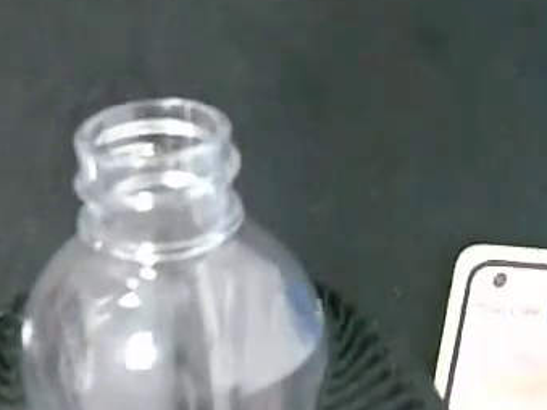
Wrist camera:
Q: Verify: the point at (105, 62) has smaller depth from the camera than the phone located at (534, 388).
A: yes
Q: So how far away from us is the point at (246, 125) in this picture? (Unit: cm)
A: It's roughly 21.8 cm from the lens.
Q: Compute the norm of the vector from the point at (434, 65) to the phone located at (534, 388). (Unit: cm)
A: It's about 11.8 cm.
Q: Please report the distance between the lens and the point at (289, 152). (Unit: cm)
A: About 22.3 cm from the camera.
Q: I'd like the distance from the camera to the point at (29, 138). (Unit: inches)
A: Maybe 8.0 in.
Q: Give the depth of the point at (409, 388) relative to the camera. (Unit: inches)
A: Roughly 4.1 in from the viewpoint.
